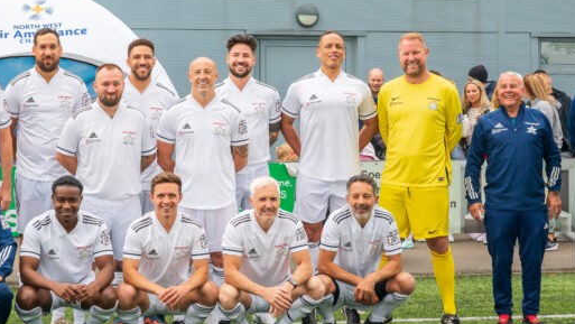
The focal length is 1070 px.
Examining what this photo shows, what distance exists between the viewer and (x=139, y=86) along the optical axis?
729cm

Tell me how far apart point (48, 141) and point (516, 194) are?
3053mm

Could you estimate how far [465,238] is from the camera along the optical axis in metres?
12.0

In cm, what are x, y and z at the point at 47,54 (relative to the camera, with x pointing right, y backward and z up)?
(-157, -691, 70)

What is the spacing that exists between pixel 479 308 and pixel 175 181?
9.03 ft

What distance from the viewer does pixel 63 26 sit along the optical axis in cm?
1121

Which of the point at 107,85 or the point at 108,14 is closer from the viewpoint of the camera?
the point at 107,85

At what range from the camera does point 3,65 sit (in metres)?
10.9

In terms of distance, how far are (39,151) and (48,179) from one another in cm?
20

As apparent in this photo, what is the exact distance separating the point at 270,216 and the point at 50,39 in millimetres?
1976

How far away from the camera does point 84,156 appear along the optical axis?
6.70 m

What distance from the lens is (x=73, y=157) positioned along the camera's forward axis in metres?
6.76

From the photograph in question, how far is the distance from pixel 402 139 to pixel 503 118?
0.67 metres

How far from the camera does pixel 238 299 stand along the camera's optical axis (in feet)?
20.3

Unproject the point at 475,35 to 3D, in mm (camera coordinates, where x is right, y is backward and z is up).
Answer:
(2606, -14890, 1757)

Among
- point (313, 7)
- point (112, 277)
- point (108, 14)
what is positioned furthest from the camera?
point (313, 7)

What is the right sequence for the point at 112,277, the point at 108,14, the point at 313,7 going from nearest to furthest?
the point at 112,277 → the point at 108,14 → the point at 313,7

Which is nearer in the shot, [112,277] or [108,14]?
[112,277]

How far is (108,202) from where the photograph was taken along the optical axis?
21.9ft

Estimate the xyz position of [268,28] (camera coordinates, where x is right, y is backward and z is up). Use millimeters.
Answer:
(-258, -14390, 1803)

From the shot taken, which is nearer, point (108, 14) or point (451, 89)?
point (451, 89)

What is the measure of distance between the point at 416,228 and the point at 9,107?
9.17 feet

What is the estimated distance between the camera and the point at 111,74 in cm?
669
